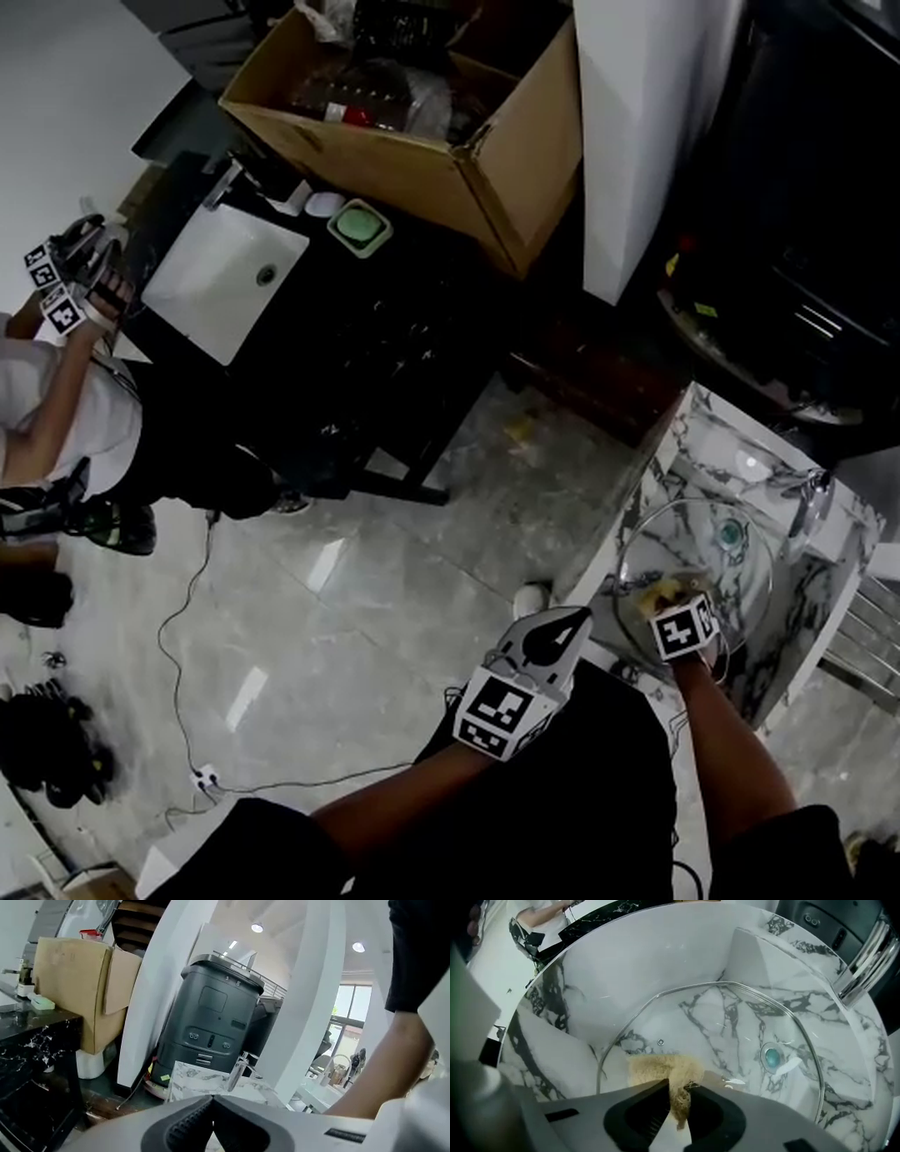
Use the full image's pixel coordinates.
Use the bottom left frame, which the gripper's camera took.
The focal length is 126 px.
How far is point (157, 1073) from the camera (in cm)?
81.7
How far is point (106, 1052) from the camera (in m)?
0.872
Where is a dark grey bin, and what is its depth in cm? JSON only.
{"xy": [212, 1018], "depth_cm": 76.8}
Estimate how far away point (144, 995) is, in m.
0.589
